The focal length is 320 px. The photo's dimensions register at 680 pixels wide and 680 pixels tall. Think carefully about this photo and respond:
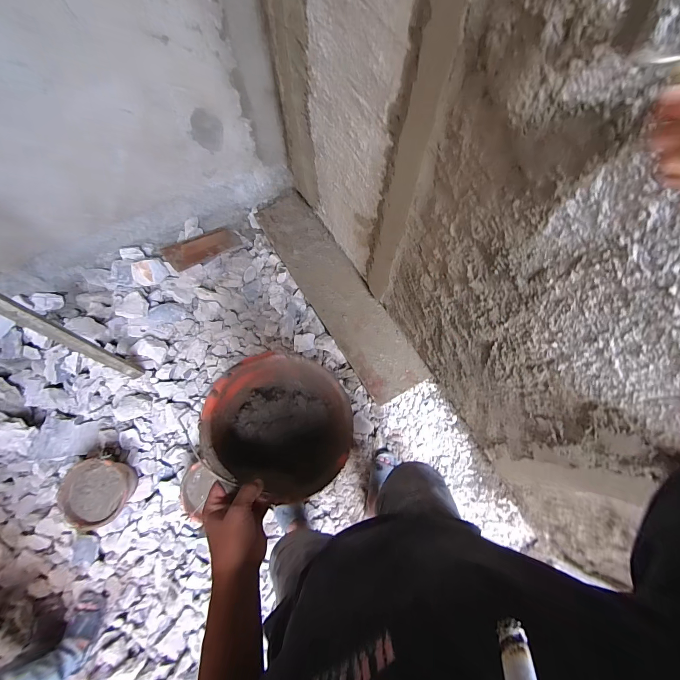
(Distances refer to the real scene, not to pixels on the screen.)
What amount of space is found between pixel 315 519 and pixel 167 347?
3.593 ft

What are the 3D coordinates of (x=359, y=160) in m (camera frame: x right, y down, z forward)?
(0.066, -0.614, 1.106)

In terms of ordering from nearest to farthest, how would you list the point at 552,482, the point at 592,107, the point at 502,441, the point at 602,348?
the point at 592,107 < the point at 602,348 < the point at 552,482 < the point at 502,441

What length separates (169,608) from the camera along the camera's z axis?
127.7 cm

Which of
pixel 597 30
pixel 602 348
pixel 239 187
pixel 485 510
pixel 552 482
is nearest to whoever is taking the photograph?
pixel 597 30

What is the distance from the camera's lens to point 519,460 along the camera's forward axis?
3.706ft

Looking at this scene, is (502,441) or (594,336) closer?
(594,336)

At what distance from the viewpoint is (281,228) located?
186.5cm

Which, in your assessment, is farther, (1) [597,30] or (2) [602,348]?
(2) [602,348]

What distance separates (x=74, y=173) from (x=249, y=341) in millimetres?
1073

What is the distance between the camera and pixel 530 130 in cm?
52.3

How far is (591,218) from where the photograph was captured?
0.520 m

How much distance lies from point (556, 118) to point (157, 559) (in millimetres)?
1852

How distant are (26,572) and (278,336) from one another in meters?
1.462

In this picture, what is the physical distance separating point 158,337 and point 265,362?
1.355m

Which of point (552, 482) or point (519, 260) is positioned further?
point (552, 482)

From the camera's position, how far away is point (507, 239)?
69.0 cm

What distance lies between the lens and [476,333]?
3.170 ft

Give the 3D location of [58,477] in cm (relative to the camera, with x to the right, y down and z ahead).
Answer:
(-126.5, 61.8, 145.3)

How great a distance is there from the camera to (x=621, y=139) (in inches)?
17.03

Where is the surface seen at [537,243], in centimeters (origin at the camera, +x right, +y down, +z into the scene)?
(38.8, -19.0, 63.3)

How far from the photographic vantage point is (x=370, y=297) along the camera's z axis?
5.445 feet

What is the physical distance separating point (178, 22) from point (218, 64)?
0.173 meters
